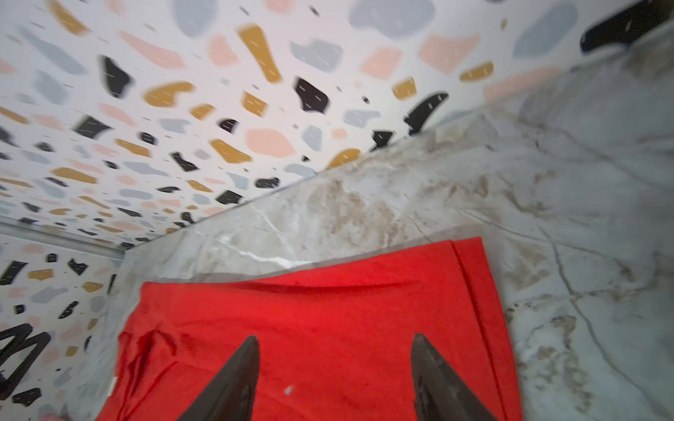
### What's the depth of pixel 472,29 in this frame?
0.185 m.

### Give me the range from the camera to pixel 238,175.
0.374 m.

### What's the distance to pixel 395,147 from the camera position?
0.260 m.

